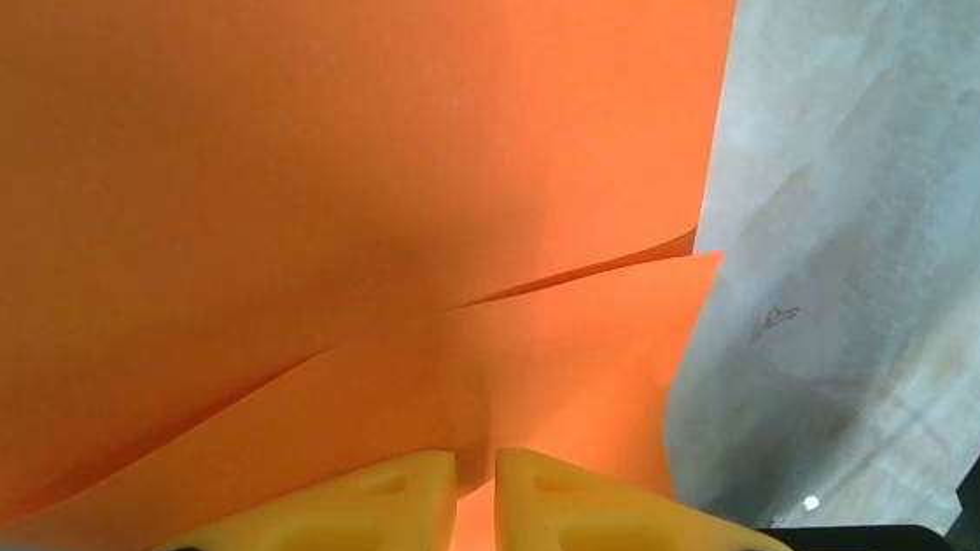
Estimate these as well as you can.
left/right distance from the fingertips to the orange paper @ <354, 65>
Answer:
left: 1.1cm
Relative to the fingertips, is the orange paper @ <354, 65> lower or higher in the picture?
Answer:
higher
